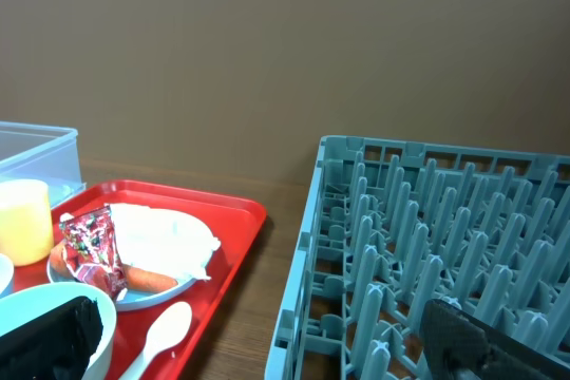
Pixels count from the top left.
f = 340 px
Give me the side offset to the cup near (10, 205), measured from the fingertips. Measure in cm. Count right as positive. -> -27.1
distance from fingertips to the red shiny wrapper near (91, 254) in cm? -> 31.6
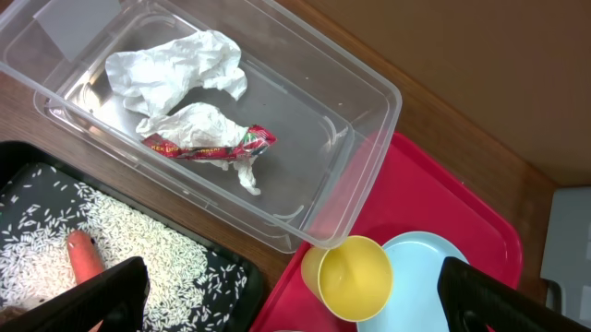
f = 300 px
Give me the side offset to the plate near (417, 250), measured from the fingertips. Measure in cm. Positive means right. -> 16.2
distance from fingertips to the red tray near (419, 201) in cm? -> 36.5
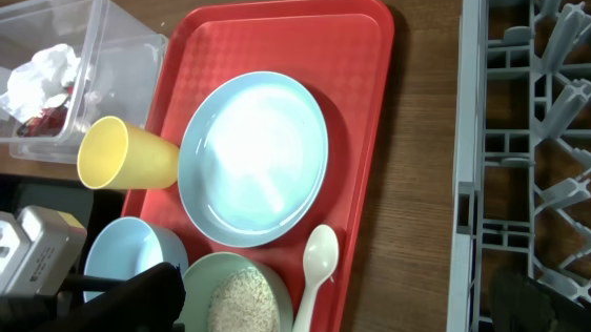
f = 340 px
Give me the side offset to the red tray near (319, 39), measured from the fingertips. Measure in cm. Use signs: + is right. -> -1.7
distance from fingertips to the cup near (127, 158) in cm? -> 31.4
